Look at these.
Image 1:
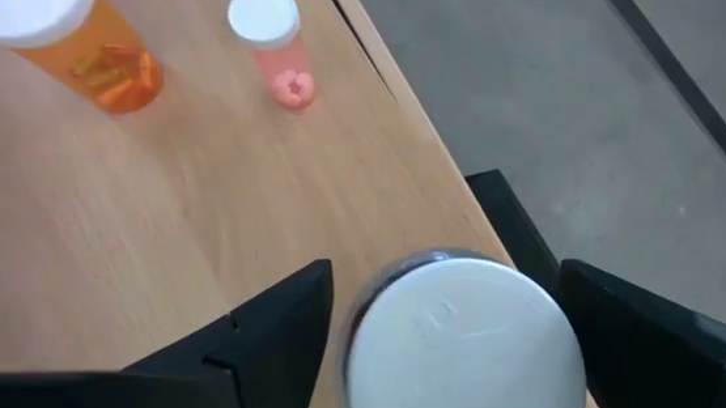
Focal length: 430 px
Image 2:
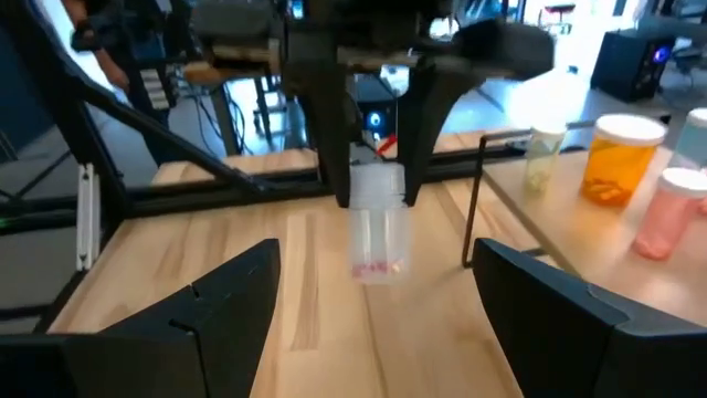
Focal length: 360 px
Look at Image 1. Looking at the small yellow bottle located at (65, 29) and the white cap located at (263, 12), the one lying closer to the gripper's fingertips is the white cap.
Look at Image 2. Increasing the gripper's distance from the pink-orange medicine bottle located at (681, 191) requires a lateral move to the left.
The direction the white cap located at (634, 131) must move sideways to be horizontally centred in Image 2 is left.
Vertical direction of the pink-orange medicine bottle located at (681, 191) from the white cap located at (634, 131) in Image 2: down
